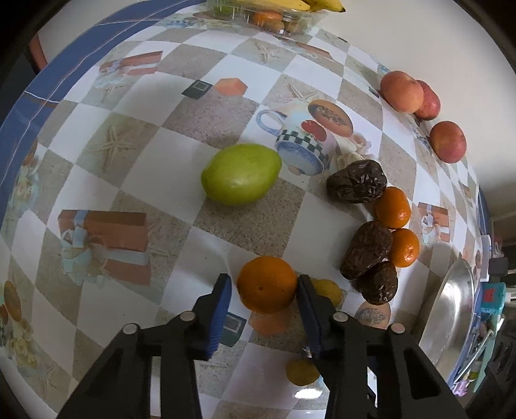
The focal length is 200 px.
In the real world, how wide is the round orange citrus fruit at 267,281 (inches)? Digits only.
1.4
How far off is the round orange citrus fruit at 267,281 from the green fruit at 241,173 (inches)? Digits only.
2.4
